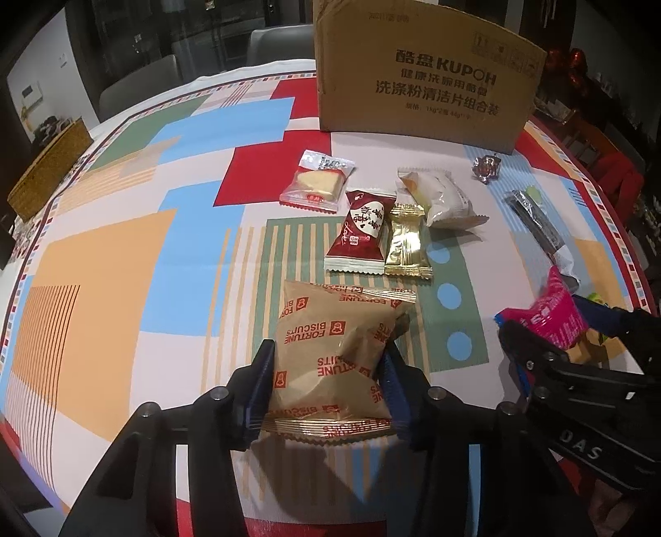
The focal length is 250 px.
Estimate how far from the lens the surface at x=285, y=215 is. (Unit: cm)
17

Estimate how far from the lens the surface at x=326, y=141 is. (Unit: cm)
22

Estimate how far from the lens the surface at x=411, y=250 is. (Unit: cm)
15

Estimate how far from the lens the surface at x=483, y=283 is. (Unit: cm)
14

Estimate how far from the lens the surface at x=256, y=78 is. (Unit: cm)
39

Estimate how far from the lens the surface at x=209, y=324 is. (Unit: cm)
13

